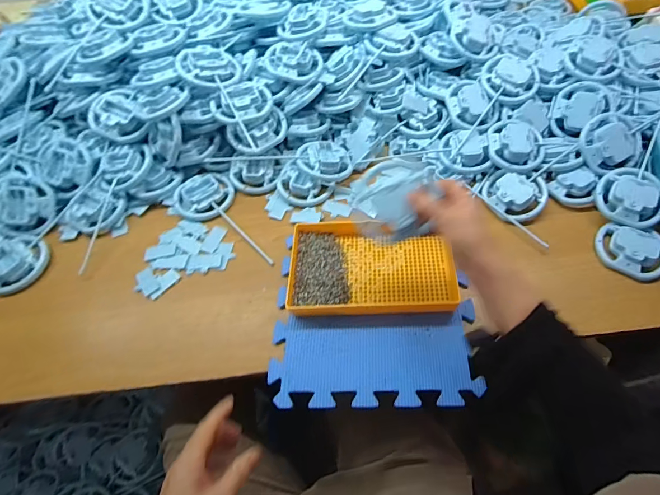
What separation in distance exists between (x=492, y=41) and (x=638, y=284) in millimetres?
518

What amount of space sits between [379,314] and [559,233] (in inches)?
13.01

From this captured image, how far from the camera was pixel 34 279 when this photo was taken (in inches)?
26.51

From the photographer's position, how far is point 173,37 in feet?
2.40

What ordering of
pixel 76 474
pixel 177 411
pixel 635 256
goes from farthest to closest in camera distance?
pixel 76 474, pixel 177 411, pixel 635 256

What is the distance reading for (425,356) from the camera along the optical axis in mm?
507

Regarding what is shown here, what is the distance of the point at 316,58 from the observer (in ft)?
2.37

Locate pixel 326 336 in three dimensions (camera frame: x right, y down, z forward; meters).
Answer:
(-0.003, 0.127, 0.537)

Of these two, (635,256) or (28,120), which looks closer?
(635,256)

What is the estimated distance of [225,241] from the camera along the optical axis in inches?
26.12

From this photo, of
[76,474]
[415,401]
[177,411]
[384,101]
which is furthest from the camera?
[76,474]

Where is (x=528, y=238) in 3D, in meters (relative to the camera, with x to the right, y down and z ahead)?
(0.325, -0.014, 0.579)

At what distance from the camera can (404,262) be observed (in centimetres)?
57.9

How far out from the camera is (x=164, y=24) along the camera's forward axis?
73.1 centimetres

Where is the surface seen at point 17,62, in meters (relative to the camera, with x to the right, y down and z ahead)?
(-0.590, -0.352, 0.785)

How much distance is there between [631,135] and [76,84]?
3.214ft

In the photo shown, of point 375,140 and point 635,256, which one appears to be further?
point 375,140

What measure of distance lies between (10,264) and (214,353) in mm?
390

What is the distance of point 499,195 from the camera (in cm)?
61.6

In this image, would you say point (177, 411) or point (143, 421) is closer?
point (177, 411)

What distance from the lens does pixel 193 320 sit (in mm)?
594

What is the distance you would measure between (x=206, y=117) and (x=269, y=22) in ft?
0.84

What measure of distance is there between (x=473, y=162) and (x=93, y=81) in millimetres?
704
